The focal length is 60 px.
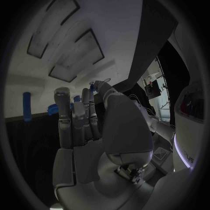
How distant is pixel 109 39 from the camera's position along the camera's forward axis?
0.060 m

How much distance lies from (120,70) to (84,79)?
0.102 meters

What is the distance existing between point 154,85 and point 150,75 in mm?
222

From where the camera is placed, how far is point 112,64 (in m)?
0.113

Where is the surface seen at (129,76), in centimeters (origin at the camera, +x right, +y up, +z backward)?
(11.3, 9.8, -22.4)

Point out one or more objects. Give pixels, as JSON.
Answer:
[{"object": "blue peg", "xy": [27, 106]}]

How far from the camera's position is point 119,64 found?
12.3 centimetres

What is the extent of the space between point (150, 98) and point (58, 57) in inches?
70.92

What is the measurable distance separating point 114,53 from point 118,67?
0.171 ft

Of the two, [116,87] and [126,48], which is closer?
[126,48]

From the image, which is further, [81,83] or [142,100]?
[142,100]

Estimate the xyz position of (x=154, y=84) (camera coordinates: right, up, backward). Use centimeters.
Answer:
(123.1, 39.9, -106.3)

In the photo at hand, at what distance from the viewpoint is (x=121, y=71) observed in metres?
0.162

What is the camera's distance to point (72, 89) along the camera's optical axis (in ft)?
0.479

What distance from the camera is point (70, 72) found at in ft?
0.235

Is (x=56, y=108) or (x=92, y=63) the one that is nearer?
(x=92, y=63)

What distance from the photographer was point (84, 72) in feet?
0.357

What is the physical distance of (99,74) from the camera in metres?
0.130
